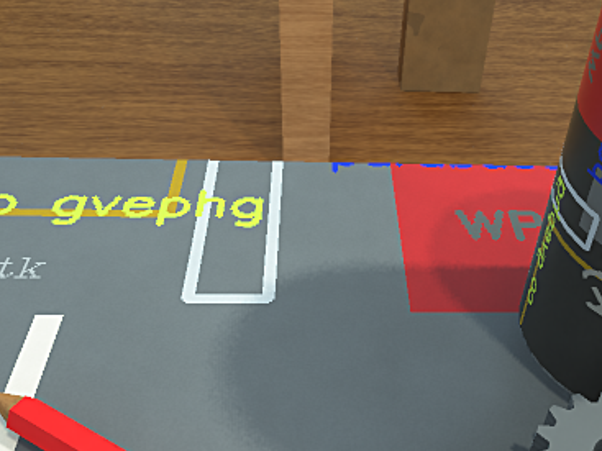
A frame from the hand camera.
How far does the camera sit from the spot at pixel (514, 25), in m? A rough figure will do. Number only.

2.0

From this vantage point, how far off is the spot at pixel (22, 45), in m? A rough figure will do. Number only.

1.9

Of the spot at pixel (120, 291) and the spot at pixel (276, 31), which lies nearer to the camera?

spot at pixel (120, 291)

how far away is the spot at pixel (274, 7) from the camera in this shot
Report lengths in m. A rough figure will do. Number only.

2.1

